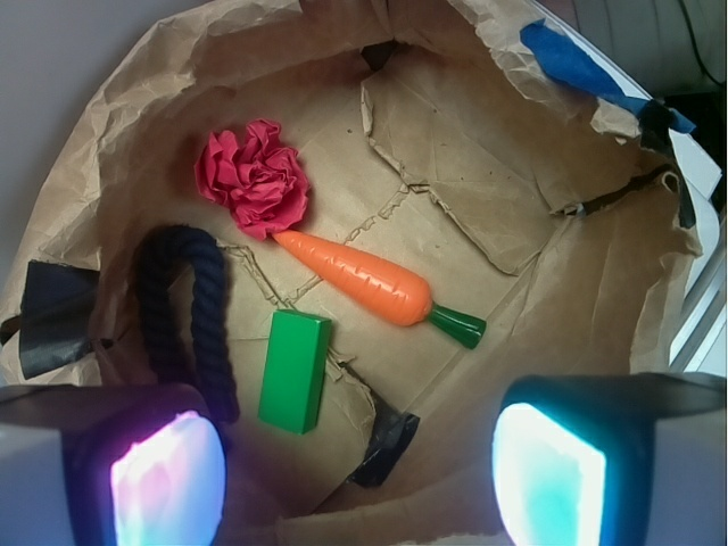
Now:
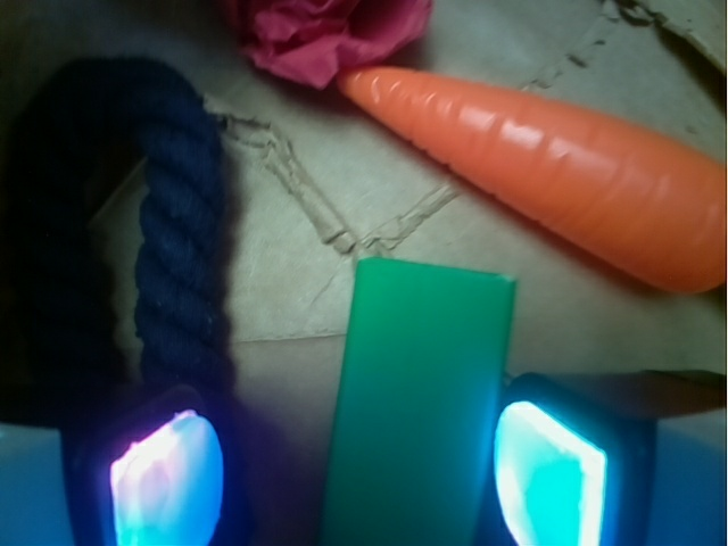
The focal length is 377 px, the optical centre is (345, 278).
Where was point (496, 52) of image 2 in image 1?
[345, 213]
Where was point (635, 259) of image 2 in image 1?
[378, 311]
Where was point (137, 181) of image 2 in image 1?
[188, 272]
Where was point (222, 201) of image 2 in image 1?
[224, 284]
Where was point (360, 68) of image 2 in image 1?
[277, 232]
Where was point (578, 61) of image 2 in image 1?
[383, 217]
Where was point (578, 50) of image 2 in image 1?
[384, 211]
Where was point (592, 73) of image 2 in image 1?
[389, 222]
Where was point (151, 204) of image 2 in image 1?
[197, 286]
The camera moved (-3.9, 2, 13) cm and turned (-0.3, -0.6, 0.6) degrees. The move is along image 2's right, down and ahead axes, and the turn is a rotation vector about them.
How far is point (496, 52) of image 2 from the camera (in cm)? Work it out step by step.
Match in image 1: (345, 213)
Lens distortion: too large to triangulate
Depth by eye ≈ 9.8 cm
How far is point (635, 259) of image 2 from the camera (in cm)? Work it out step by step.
Match in image 1: (378, 311)
Lens distortion: too large to triangulate
Depth by eye ≈ 7.3 cm
